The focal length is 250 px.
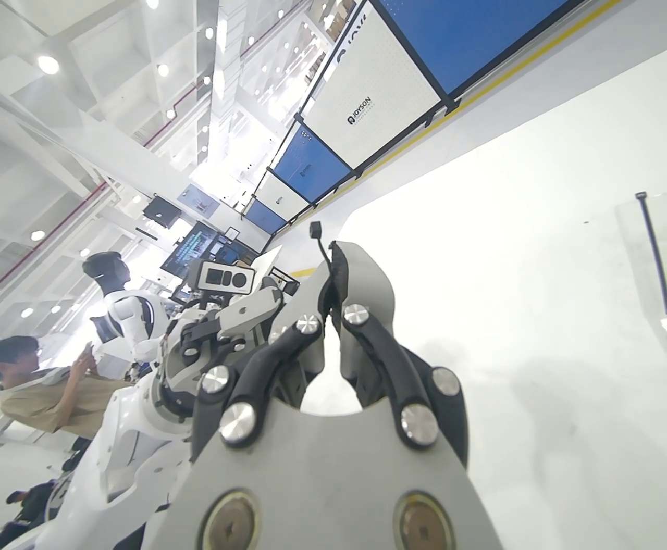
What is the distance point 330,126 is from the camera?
2.73m

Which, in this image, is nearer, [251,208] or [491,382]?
[491,382]

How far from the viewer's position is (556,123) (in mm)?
315

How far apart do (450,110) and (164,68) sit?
534.8 centimetres

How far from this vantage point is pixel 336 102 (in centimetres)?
247.0

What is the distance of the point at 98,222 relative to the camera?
5.09 metres

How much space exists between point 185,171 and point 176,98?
4.796ft

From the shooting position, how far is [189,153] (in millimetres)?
5351

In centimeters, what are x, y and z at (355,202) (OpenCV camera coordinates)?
(20.9, -67.7, 268.4)

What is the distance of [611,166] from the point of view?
232mm

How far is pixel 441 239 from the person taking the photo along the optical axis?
0.36 metres

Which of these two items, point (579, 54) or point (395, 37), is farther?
point (395, 37)

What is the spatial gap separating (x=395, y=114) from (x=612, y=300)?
2659 millimetres

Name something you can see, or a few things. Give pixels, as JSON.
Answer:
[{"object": "spare tie", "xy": [651, 229]}]

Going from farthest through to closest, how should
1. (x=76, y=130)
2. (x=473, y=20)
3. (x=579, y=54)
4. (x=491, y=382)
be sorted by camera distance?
1. (x=76, y=130)
2. (x=473, y=20)
3. (x=579, y=54)
4. (x=491, y=382)

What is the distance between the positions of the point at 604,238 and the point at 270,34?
258.65 inches

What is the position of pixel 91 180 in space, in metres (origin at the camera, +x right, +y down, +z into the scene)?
(-5.342, -1.762, 4.972)

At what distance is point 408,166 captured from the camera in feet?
6.99
